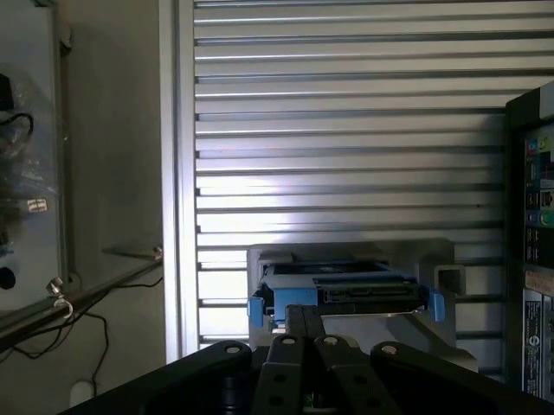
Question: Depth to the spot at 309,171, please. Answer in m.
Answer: approx. 0.360m

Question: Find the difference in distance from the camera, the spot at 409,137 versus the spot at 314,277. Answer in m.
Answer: approx. 0.121m

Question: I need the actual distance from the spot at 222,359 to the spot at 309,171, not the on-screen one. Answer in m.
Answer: approx. 0.282m

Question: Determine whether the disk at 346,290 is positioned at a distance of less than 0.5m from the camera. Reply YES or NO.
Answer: YES

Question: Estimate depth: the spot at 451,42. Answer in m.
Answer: approx. 0.354m

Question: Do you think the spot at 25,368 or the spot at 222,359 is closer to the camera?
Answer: the spot at 222,359

